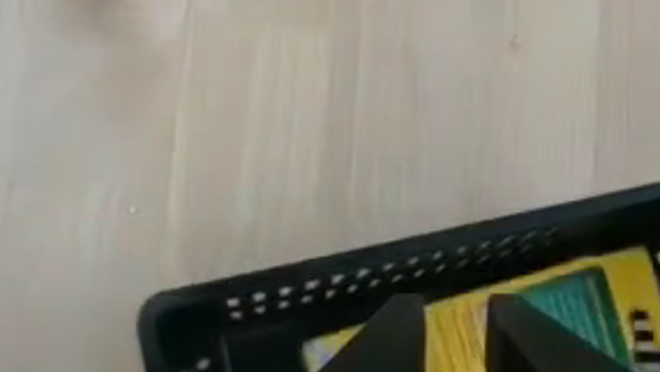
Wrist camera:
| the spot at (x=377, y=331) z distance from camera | 9.0 centimetres. |
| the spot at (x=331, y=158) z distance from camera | 24.4 centimetres. |
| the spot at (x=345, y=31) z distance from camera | 25.0 centimetres. |
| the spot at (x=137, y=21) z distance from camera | 24.1 centimetres. |
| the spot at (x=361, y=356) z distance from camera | 8.3 centimetres. |
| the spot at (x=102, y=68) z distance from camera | 23.7 centimetres. |
